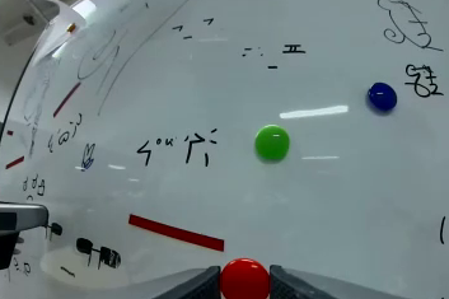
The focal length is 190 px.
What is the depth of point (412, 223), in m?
0.133
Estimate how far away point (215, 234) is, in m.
0.161
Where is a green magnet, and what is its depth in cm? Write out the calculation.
Pixel: (274, 143)
Edge pixels: (272, 125), (272, 162)
Size in pixels = 162 − 125 = 37 px
Real size ≈ 3.1 cm
Distance = focal length × real size / size in pixels = 190 × 3.1 / 37 = 15.9 cm
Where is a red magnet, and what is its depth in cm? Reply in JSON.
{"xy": [244, 284], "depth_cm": 10.4}
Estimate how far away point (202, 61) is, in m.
0.200
